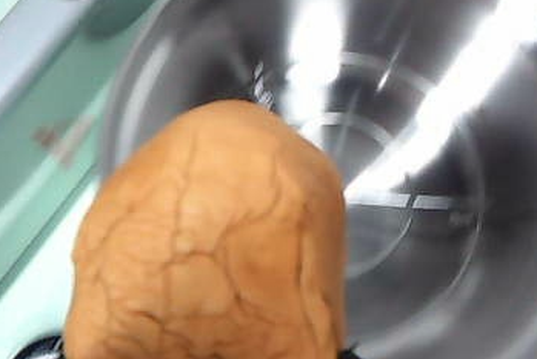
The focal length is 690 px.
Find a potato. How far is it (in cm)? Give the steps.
Position in the image: (205, 324)
Endpoints: (65, 341), (340, 341)
Apparent span = 340 − 65 = 275 px
Real span ≈ 4.6 cm
Distance = focal length × real span / apparent span = 690 × 4.6 / 275 = 11.5 cm
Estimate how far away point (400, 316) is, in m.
0.228
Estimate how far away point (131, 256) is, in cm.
11.4
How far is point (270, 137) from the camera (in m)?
0.118
